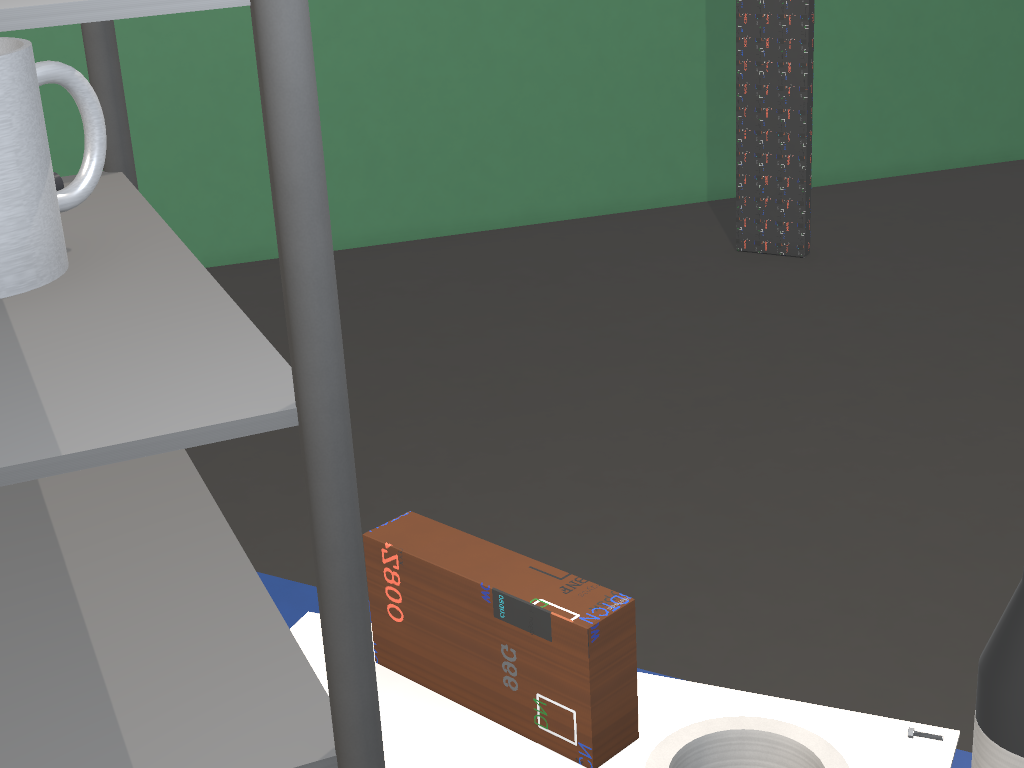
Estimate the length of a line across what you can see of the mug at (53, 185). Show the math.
Actual size ≈ 10.0 cm
Opposite edges: (53, 61), (53, 280)
Size in pixels = 280 - 61 = 219 px
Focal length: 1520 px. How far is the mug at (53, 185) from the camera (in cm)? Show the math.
Distance = focal length * actual size / size in pixels = 1520 * 10.0 / 219 = 69.4 cm
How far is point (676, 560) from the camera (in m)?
2.344
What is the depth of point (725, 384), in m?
3.006
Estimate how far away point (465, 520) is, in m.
2.511
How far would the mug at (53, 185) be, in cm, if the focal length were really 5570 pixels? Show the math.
Distance = focal length * actual size / size in pixels = 5570 * 10.0 / 219 = 254.3 cm
